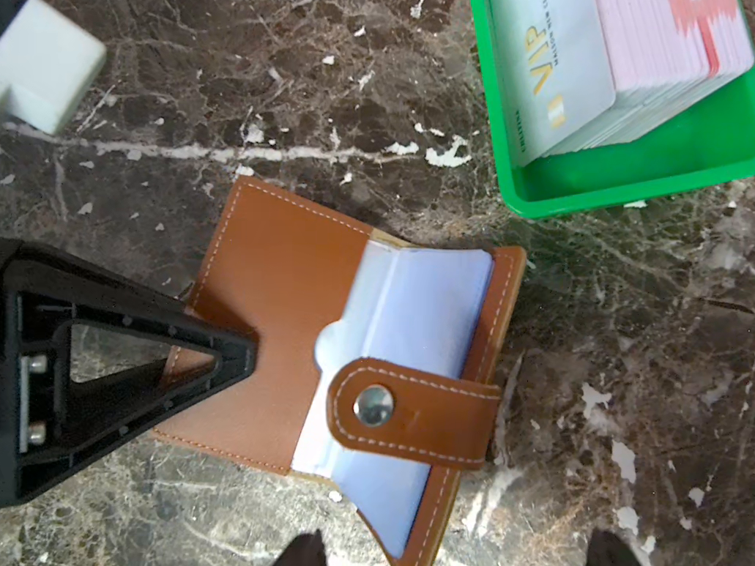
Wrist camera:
### If you covered the left half of this photo with your hand, would most of the green tray seen at (637, 187) still be visible?
Yes.

### If the gripper must avoid moving toward the credit cards seen at (630, 22), should it shift right or left in the camera image?
Left.

